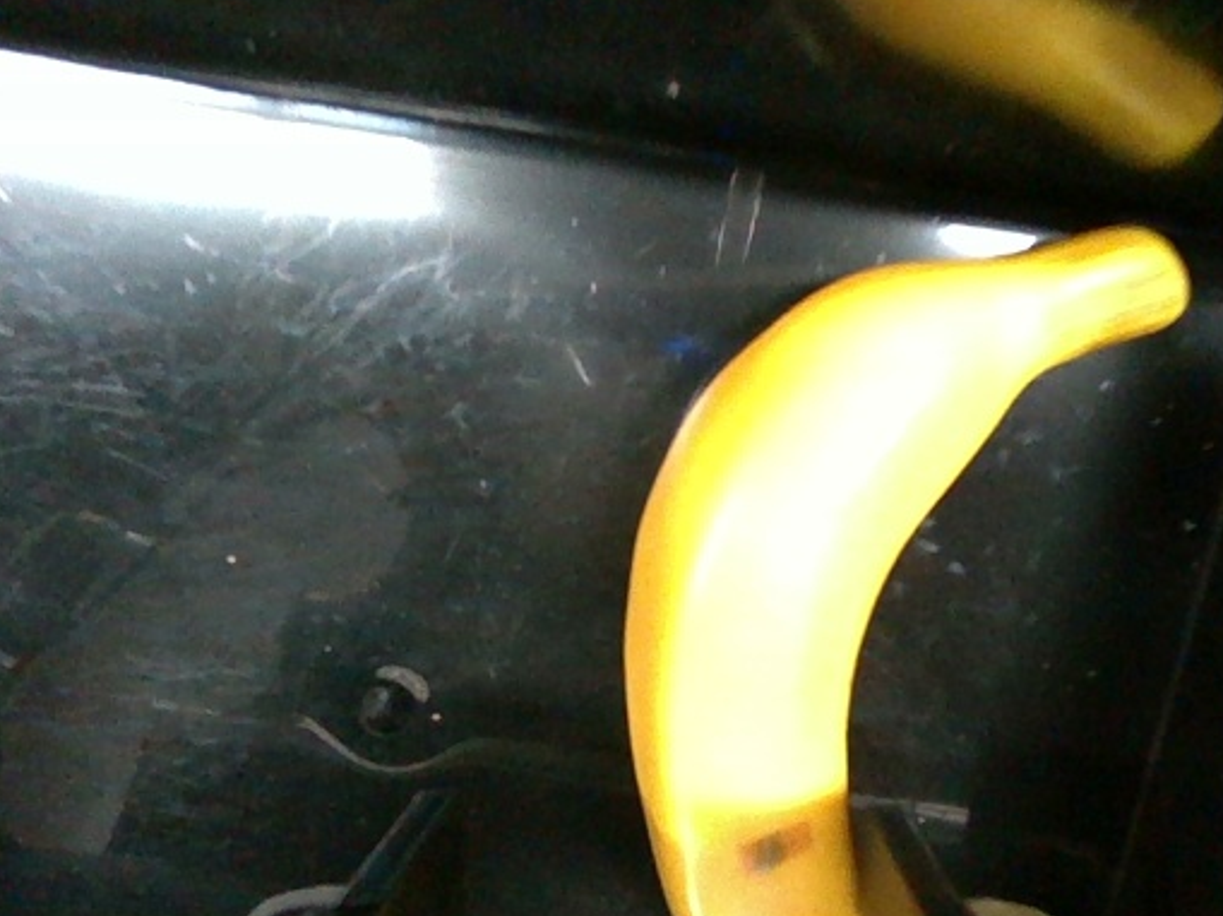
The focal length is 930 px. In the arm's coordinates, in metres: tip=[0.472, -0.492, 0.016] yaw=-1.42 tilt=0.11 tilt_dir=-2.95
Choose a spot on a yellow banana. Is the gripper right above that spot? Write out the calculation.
Yellow banana: pixel (810, 626)
Going straight down, the gripper lands at: (662, 867)
Error right in the picture ≈ 0.025 m
Error up in the picture ≈ 0.050 m
Picture right, in the arm's axes = (cos(yaw), sin(yaw)) = (cos(-1.42), sin(-1.42)) = (0.150, -0.989)
Picture up, in the arm's axes = (-sin(yaw), cos(yaw)) = (0.989, 0.150)
Move = error right · picture right + error up · picture up = 0.025 · (0.150, -0.989) + 0.050 · (0.989, 0.150) = (0.053, -0.017) m
New position = tip + move = (0.472, -0.492) + (0.053, -0.017) = (0.525, -0.509) m
Length of the move = √(0.053² + (-0.017)²) = 0.056 m
Lined up (within 0.02 m)? 0.056 ≥ 0.02, so no
